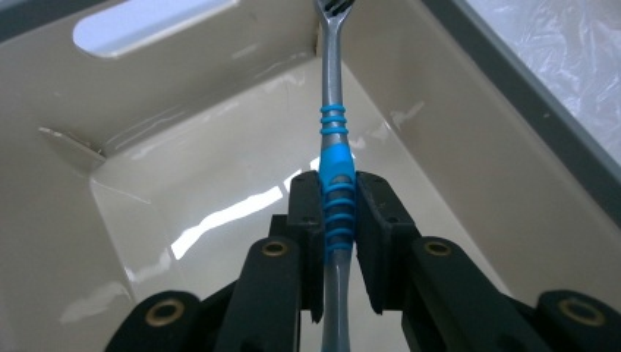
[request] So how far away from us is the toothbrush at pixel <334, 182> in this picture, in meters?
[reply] 0.085
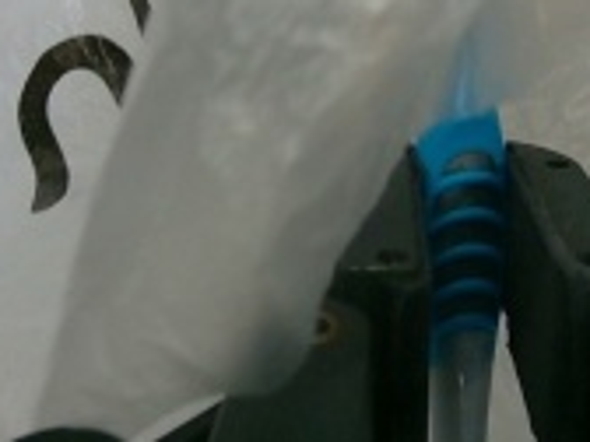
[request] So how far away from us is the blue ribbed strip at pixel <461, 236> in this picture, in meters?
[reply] 0.094
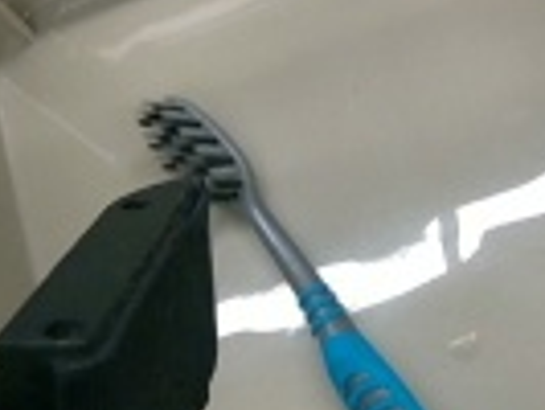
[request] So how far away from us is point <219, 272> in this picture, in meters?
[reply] 0.206
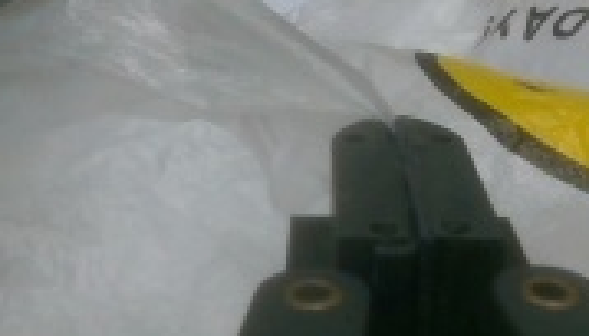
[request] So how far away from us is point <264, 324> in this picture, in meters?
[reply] 0.066
